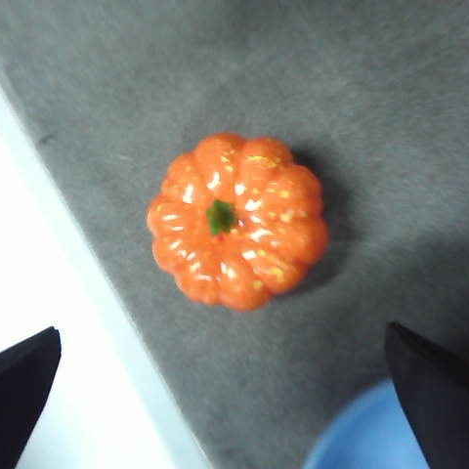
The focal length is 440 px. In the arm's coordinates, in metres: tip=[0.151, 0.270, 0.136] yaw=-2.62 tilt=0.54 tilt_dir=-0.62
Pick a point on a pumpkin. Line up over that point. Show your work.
Pumpkin: pixel (235, 220)
Going straight down, the gripper lands at: (273, 313)
Offset right in the picture ≈ -0.009 m
Offset up in the picture ≈ 0.042 m
Picture right, in the arm's axes = (cos(yaw), sin(yaw)) = (cos(-2.62), sin(-2.62)) = (-0.867, -0.498)
Picture up, in the arm's axes = (-sin(yaw), cos(yaw)) = (0.498, -0.867)
Move = offset right × picture right + offset up × picture up = -0.009 × (-0.867, -0.498) + 0.042 × (0.498, -0.867) = (0.029, -0.032) m
Goal = tip + move = (0.151, 0.270) + (0.029, -0.032) = (0.180, 0.238) m
Length of the move = √(0.029² + (-0.032)²) = 0.043 m
Lined up before moving (within 0.02 m)? 0.043 ≥ 0.02, so no
